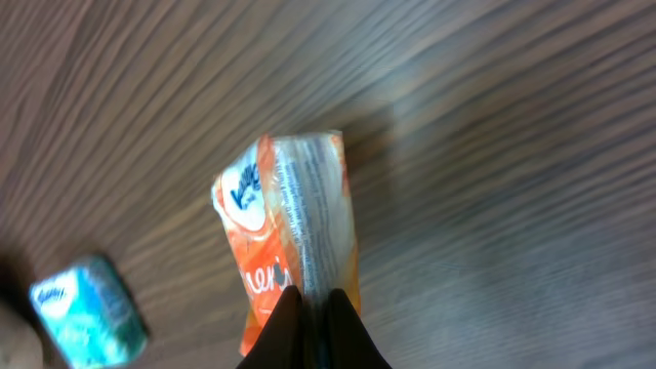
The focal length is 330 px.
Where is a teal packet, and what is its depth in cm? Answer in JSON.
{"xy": [85, 309], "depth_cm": 21.7}
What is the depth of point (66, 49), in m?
0.193
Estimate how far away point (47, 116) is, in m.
0.213
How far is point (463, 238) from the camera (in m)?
0.157
